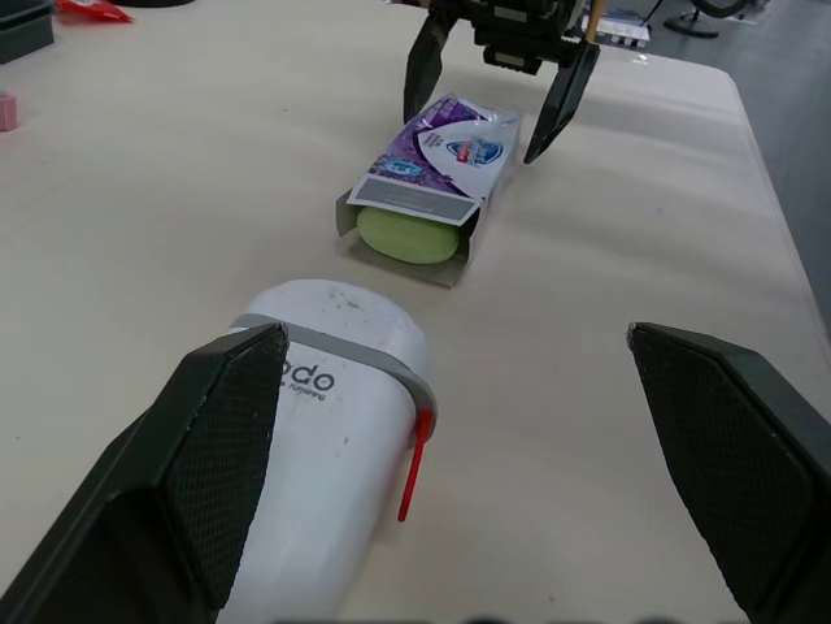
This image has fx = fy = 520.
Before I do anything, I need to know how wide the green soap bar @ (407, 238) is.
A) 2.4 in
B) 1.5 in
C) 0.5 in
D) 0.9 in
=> D) 0.9 in
